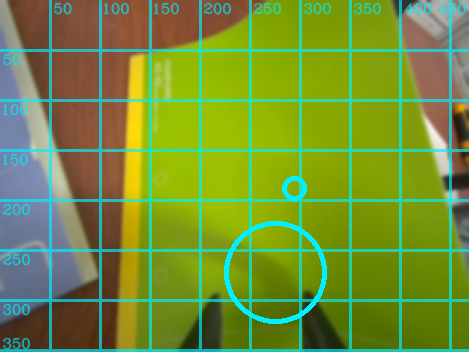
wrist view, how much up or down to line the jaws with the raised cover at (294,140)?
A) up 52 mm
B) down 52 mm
A
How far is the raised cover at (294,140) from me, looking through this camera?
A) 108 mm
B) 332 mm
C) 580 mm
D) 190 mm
A
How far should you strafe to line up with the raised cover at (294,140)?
right 15 mm
